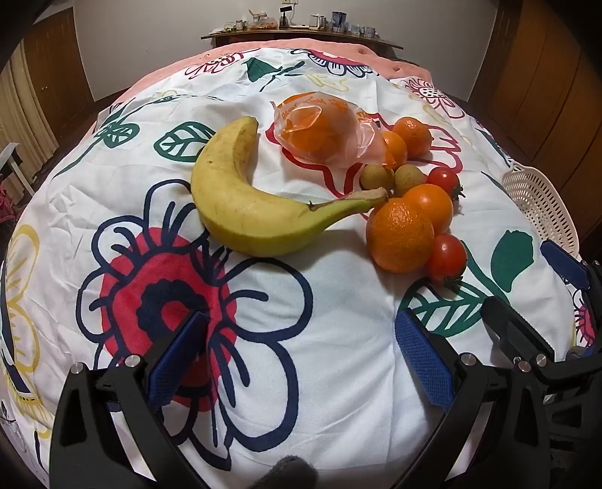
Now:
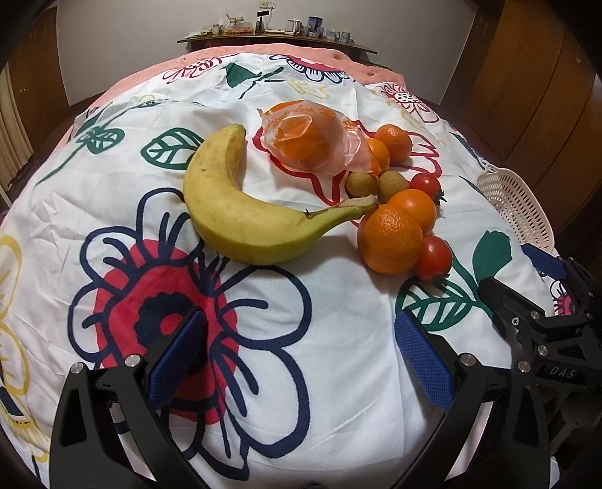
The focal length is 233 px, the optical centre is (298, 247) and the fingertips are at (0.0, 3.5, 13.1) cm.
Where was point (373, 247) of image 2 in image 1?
[379, 243]
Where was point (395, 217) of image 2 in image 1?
[403, 211]
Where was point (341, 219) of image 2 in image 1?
[347, 212]
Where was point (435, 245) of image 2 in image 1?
[448, 243]
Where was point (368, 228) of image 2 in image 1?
[375, 222]
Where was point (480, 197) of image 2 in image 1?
[503, 195]
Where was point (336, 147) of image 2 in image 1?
[349, 139]
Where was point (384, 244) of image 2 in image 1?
[390, 239]
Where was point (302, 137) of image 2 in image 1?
[311, 128]
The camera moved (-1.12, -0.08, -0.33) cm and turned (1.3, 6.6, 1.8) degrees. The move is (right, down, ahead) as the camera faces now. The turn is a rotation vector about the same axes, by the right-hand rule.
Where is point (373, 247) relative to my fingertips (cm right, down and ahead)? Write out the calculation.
Match in image 1: (379, 243)
Lens distortion: small
Corrected for the turn = (379, 243) rotated by (-1.3, -6.6, -1.8) degrees = (350, 246)
Disparity in x = 350 - 373 = -23 px
Pixels from centre = 350 - 298 = 52 px
Depth = (focal length * move right - pixels from centre * move ahead) / disparity = (233 * (-1.12) - 52 * (-0.33)) / (-23) = (-260.96 - (-17.16)) / (-23) = -243.8 / (-23) = 10.6 cm
Right of the camera: about 3.6 cm
Down from the camera: about 0.0 cm
From the fingertips = (right, down, depth) - fingertips = (3.6, 0.0, 10.6) - (0.0, 3.5, 13.1) = (3.6, -3.5, -2.5) cm
Would closing now pinch that exact spot? no
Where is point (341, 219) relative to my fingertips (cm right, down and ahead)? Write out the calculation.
Match in image 1: (347, 212)
Lens distortion: small
Corrected for the turn = (347, 212) rotated by (-1.3, -6.6, -1.8) degrees = (318, 217)
Disparity in x = 318 - 341 = -23 px
Pixels from centre = 318 - 298 = 20 px
Depth = (focal length * move right - pixels from centre * move ahead) / disparity = (233 * (-1.12) - 20 * (-0.33)) / (-23) = (-260.96 - (-6.6)) / (-23) = -254.36 / (-23) = 11.1 cm
Right of the camera = (x - centre x) * depth / focal length = (341 - 298) * 11.1 / 233 = 2.0 cm
Down from the camera = (y - centre y) * depth / focal length = (219 - 247) * 11.1 / 233 = -1.3 cm
From the fingertips = (right, down, depth) - fingertips = (2.0, -1.3, 11.1) - (0.0, 3.5, 13.1) = (2.0, -4.8, -2.0) cm
Would closing now pinch that exact spot? no
